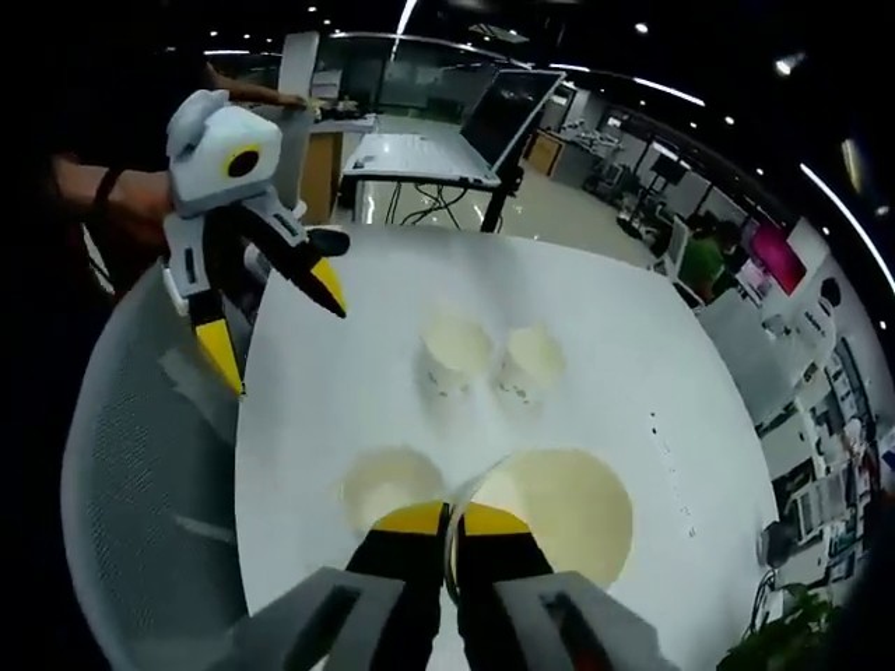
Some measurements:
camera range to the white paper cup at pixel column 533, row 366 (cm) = 30.5
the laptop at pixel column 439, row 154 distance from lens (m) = 0.487
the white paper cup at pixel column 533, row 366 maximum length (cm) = 9.5
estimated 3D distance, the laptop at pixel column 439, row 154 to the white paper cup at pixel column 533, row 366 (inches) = 18.5
